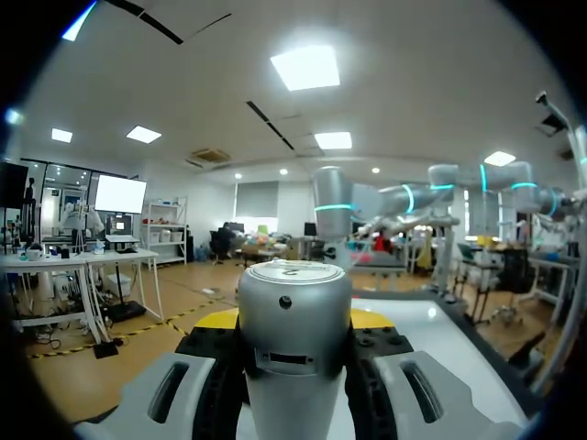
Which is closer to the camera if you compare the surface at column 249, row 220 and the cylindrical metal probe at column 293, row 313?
the cylindrical metal probe at column 293, row 313

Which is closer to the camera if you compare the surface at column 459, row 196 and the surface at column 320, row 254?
the surface at column 320, row 254

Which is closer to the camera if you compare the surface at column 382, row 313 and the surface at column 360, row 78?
the surface at column 382, row 313

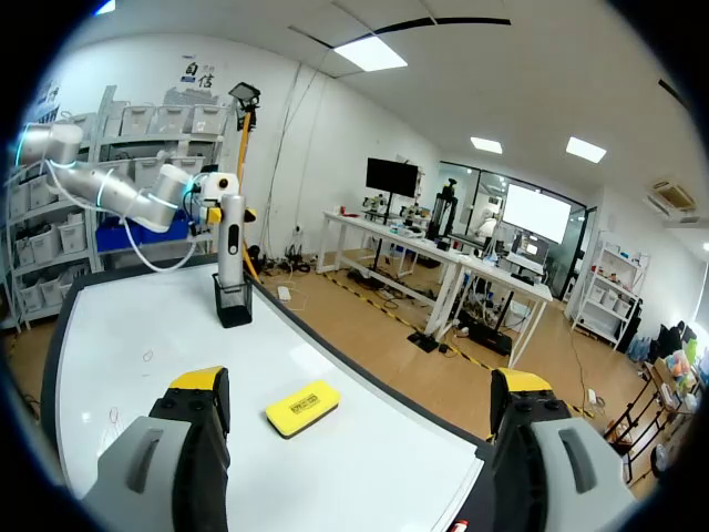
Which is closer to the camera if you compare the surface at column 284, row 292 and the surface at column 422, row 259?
the surface at column 284, row 292

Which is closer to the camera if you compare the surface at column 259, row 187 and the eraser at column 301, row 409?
the eraser at column 301, row 409

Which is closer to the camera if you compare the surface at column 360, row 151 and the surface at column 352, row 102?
the surface at column 352, row 102

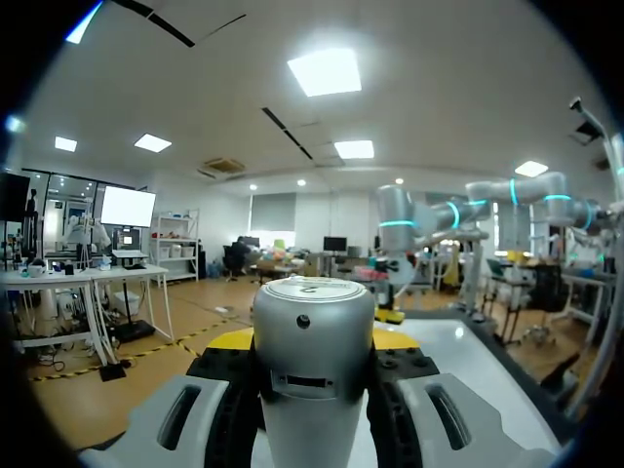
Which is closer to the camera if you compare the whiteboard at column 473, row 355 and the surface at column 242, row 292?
the whiteboard at column 473, row 355

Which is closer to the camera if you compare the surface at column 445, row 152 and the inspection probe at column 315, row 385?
the inspection probe at column 315, row 385

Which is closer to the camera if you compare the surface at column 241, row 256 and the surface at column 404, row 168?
the surface at column 404, row 168

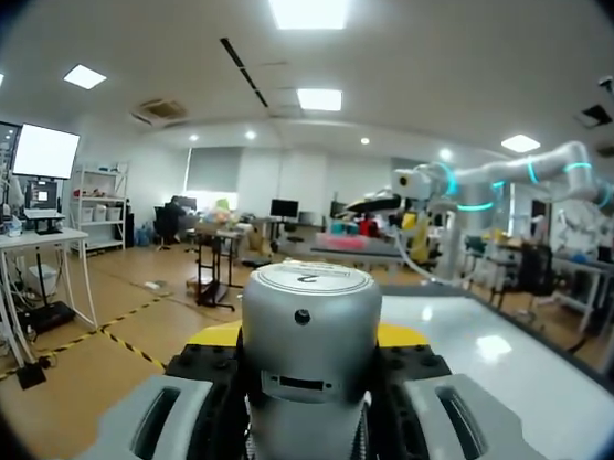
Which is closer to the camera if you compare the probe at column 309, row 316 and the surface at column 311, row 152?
the probe at column 309, row 316

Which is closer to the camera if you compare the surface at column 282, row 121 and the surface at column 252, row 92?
the surface at column 252, row 92

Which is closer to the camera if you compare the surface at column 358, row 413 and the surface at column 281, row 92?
the surface at column 358, row 413

